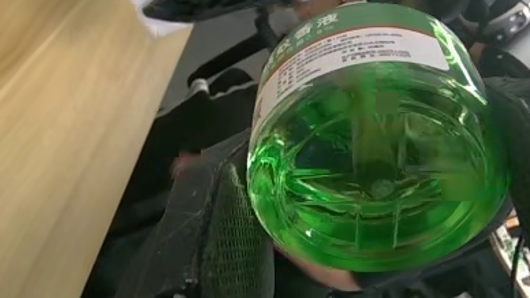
the green liquid bottle real width	1.6 in.
range to the green liquid bottle	3.5 in.
